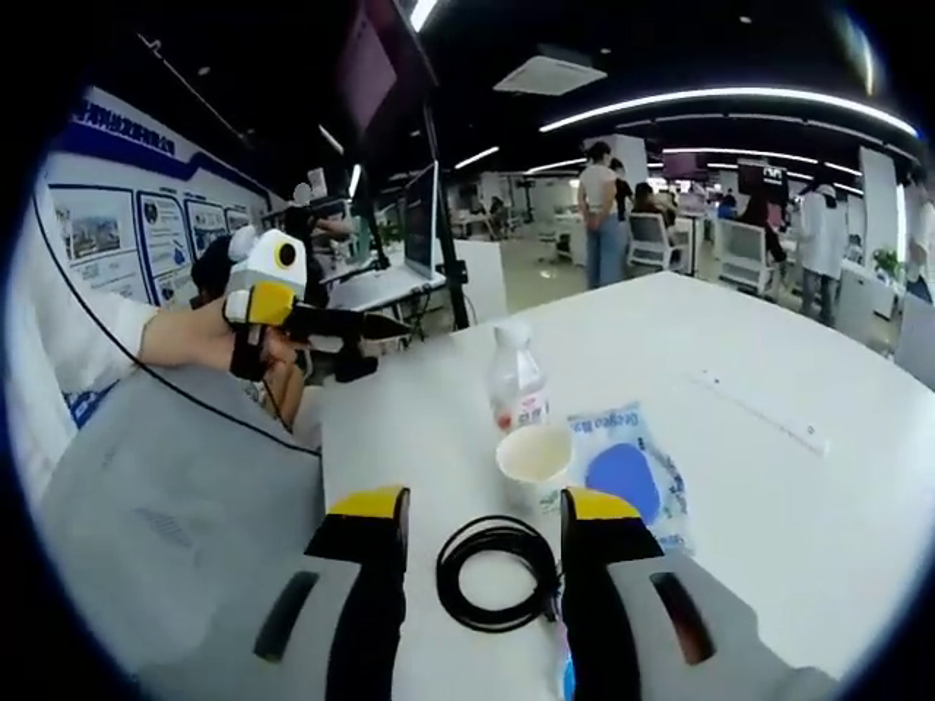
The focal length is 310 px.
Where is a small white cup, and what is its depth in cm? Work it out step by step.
Position in the image: (535, 451)
Opposite edges: (498, 468), (569, 468)
Size in pixels = 569 - 498 = 71 px
True size ≈ 6.1 cm
Depth = focal length × true size / size in pixels = 310 × 6.1 / 71 = 26.6 cm
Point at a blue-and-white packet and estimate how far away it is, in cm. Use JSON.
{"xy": [628, 469], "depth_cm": 29.7}
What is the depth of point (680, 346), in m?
0.516
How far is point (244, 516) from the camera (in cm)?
20.9
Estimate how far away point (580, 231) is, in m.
3.908
